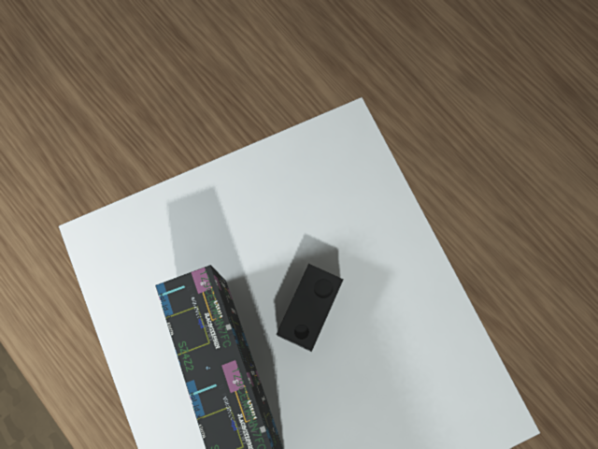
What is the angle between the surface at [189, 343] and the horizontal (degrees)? 0
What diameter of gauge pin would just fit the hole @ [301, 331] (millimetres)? 15
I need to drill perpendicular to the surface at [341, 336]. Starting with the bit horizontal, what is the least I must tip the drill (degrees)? 90
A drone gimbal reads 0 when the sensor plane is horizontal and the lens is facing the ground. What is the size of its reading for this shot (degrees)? 14
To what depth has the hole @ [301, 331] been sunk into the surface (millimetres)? 8
